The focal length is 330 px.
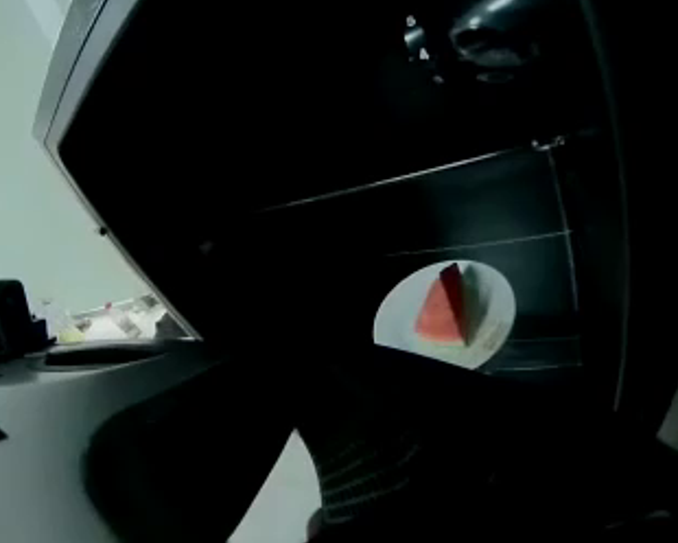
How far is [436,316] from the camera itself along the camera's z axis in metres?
0.357

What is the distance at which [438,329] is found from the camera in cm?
35.9

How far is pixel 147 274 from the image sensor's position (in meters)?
0.269

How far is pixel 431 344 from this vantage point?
0.364 m

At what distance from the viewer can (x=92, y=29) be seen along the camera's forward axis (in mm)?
96
